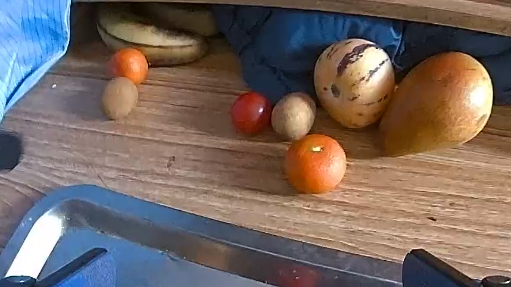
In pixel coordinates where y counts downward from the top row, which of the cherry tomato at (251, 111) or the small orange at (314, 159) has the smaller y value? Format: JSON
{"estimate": "the cherry tomato"}
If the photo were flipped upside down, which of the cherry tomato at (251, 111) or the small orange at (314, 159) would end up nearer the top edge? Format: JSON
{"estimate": "the small orange"}
